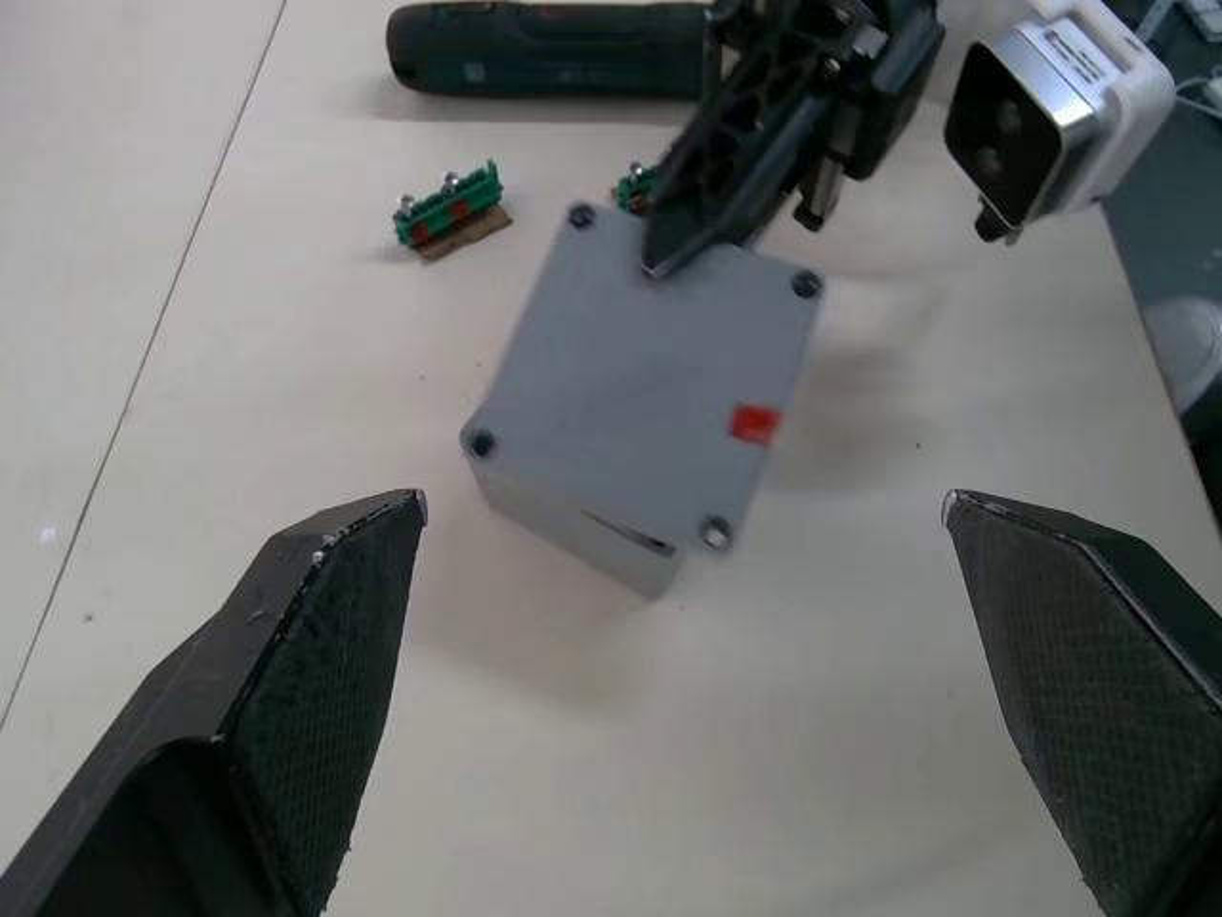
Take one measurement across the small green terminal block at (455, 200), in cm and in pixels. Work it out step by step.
Physical size: about 4.9 cm
Edges: (396, 232), (499, 178)
Size in the image = sqrt((499 - 396)^2 + (232 - 178)^2) = 116 px
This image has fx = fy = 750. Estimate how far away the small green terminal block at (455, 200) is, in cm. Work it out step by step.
Distance = focal length * physical size / size in the image = 750 * 4.9 / 116 = 31.7 cm
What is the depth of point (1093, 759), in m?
0.070
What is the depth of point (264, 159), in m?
0.339
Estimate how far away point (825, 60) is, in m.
0.193
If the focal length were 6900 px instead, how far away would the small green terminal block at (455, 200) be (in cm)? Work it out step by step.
Distance = focal length * physical size / size in the image = 6900 * 4.9 / 116 = 291.5 cm
